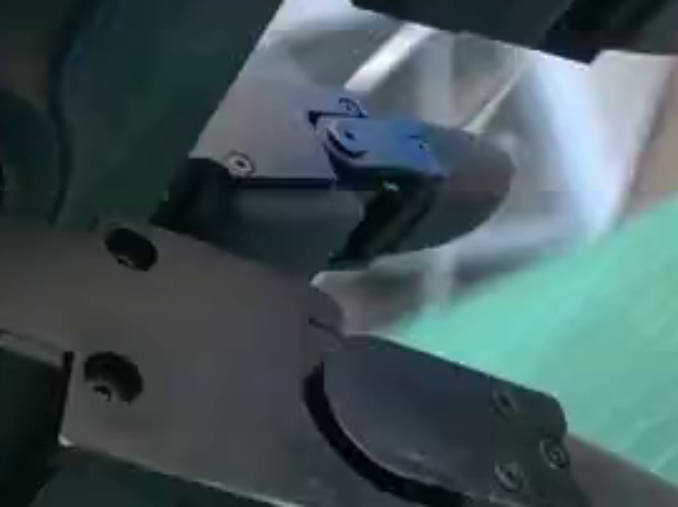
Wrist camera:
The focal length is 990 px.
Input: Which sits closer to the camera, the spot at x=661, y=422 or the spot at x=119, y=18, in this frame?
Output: The spot at x=119, y=18 is closer to the camera.
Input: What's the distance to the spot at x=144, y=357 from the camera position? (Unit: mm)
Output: Around 67 millimetres.
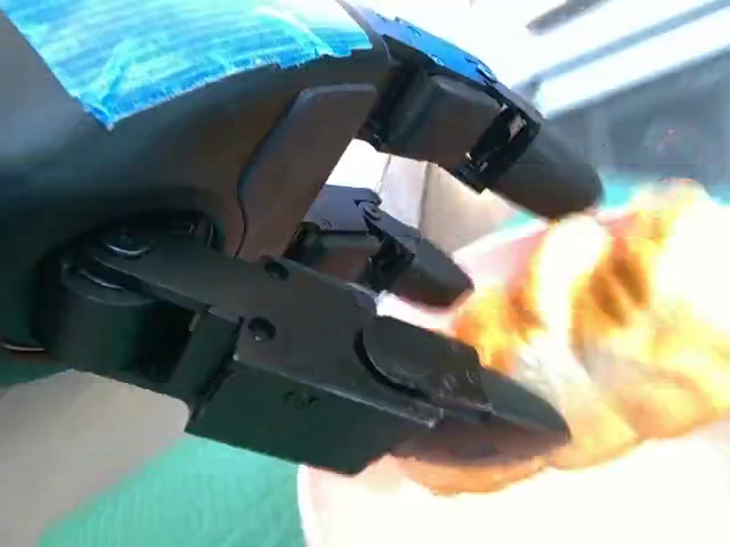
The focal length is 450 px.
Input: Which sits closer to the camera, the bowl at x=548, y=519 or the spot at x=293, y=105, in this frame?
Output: The spot at x=293, y=105 is closer to the camera.
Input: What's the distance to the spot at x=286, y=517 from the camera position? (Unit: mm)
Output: Around 271 millimetres.
